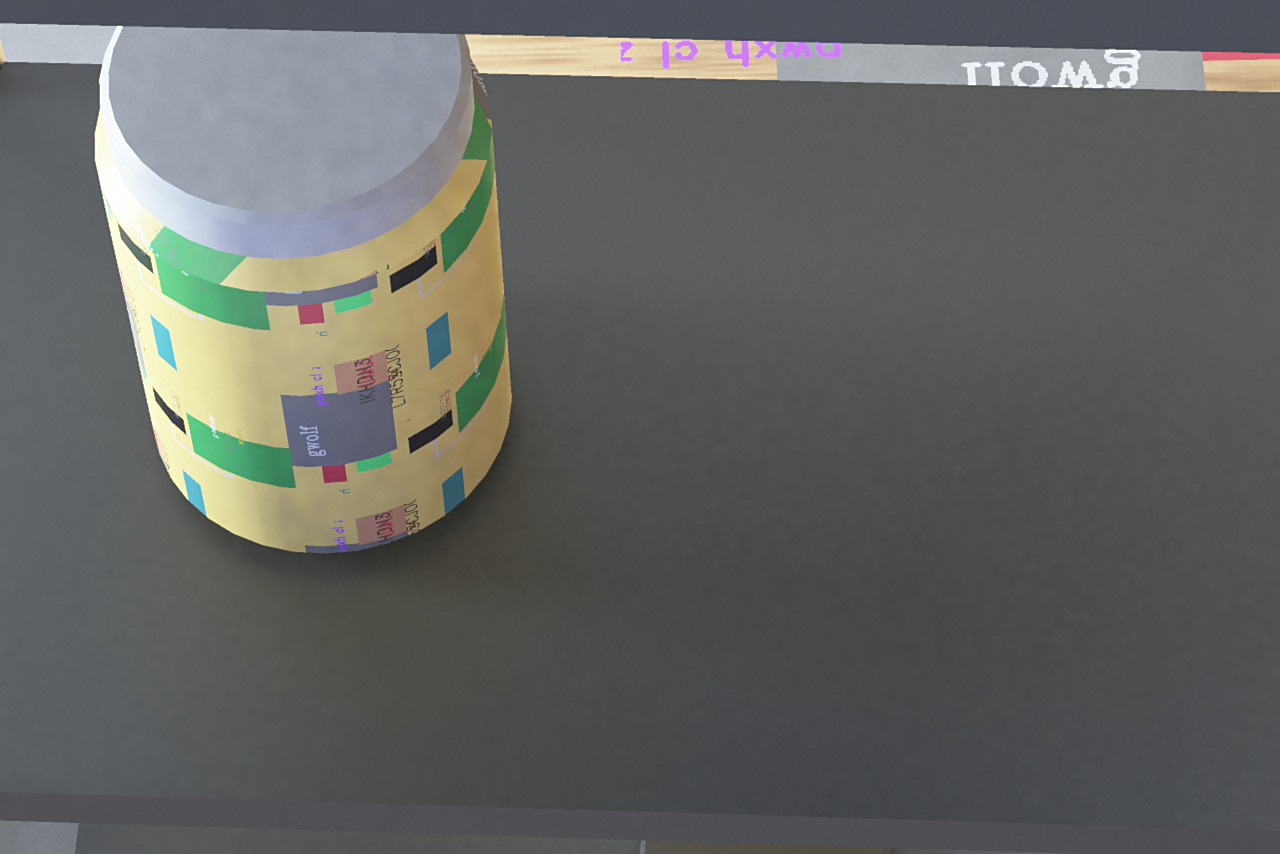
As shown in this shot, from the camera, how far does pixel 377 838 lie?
44.03 inches

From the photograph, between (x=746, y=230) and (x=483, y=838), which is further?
(x=483, y=838)

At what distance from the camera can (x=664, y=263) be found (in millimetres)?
895

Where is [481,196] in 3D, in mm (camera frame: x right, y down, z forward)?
(-33, -48, 781)

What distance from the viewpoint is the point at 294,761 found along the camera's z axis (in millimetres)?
822

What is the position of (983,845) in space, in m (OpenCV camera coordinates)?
(0.075, 0.091, 0.821)

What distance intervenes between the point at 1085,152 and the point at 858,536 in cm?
12.4

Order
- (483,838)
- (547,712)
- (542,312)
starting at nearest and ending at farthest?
(547,712), (542,312), (483,838)

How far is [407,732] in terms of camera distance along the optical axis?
2.708 ft

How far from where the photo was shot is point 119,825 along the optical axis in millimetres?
1122

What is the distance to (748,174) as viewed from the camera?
0.910 metres

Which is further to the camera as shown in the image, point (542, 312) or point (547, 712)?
point (542, 312)

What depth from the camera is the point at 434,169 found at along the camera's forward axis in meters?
0.759

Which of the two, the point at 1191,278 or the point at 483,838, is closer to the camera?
the point at 1191,278

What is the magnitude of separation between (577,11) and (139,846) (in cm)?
57.6

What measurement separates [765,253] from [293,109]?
16.9 centimetres

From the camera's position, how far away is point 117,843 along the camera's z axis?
44.04 inches

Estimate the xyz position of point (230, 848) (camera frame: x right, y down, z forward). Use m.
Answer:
(-0.121, 0.125, 1.117)

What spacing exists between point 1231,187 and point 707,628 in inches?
6.93

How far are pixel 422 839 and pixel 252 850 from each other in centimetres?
5.0

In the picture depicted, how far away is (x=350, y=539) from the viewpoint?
0.840 metres

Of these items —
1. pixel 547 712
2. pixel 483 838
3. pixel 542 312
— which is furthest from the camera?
pixel 483 838

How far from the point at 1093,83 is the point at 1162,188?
39.1 centimetres
